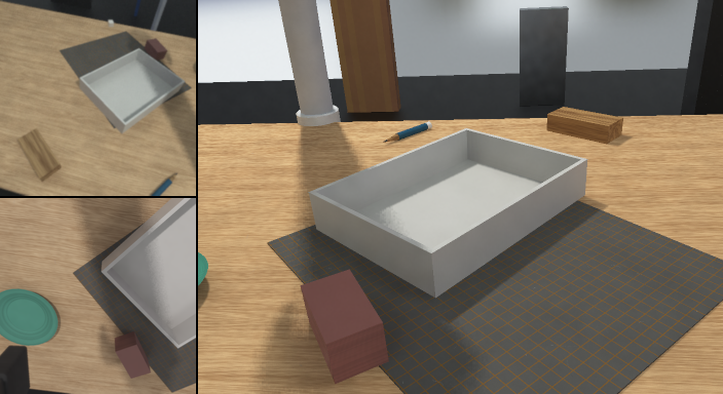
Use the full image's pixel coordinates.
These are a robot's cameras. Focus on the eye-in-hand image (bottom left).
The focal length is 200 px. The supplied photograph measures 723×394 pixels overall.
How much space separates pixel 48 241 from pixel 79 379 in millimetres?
367

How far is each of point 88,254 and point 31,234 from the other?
0.351ft

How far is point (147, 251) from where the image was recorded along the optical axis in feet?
1.16

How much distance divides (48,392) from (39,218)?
190.8 centimetres

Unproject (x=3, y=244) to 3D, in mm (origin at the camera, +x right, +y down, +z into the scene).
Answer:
(-172, -95, 365)

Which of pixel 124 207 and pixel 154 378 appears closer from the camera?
pixel 124 207

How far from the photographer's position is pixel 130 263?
0.37 metres

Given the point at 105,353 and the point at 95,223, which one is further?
the point at 105,353

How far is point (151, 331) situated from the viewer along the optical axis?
1.448 ft

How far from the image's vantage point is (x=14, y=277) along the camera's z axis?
396 mm

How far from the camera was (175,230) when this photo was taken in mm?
335

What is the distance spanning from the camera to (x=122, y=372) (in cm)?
51.0

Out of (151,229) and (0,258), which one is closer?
(151,229)

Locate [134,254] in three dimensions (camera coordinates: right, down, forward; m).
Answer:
(0.067, -0.076, 0.358)

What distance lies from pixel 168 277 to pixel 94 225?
0.556ft

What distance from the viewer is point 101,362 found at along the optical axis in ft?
1.62

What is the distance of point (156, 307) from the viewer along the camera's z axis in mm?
408
